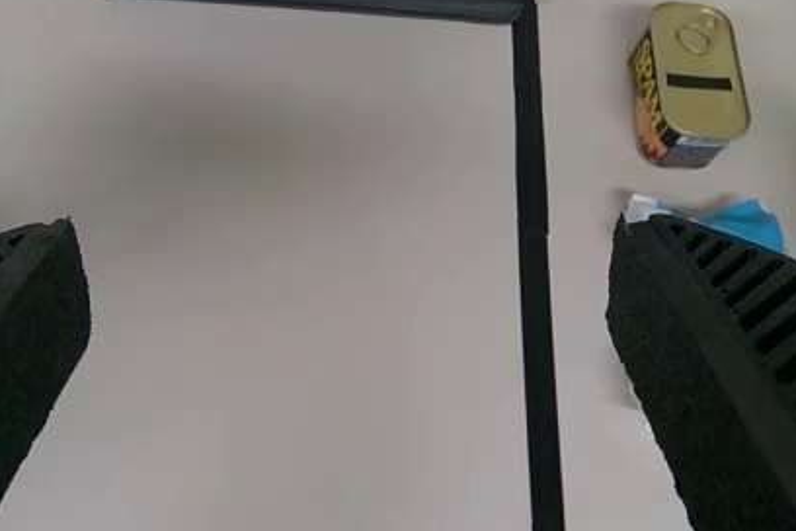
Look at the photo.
**Which side of the can at 685,63, right or left, should a spoon go if it must sit between the can at 685,63 and the black strip at 529,123 in the picture?
A) right B) left**
B) left

**Is this statement true or false: the can at 685,63 is not to the left of the black strip at 529,123?
A) true B) false**
A) true

